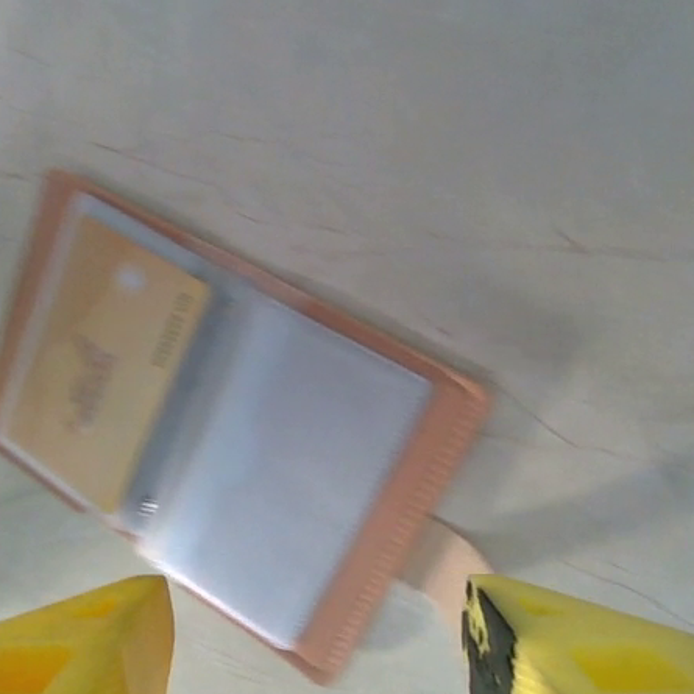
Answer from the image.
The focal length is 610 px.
Prompt: Looking at this image, if the gripper moves 20 cm forward, will the fingertips stop short of the gold credit card?
[A] Yes [B] No
Response: [B] No

Prompt: In camera terms, the target is the gold credit card at (103, 354): what left/right, up/down and forward/back move should the tan card holder at (273, 448) make to get there?
[A] right by 5.9 cm; down by 3.0 cm; forward by 2.0 cm [B] left by 5.9 cm; down by 3.0 cm; forward by 2.0 cm [C] left by 5.9 cm; up by 3.0 cm; forward by 2.0 cm [D] right by 5.9 cm; up by 3.0 cm; forward by 2.0 cm
Response: [C] left by 5.9 cm; up by 3.0 cm; forward by 2.0 cm

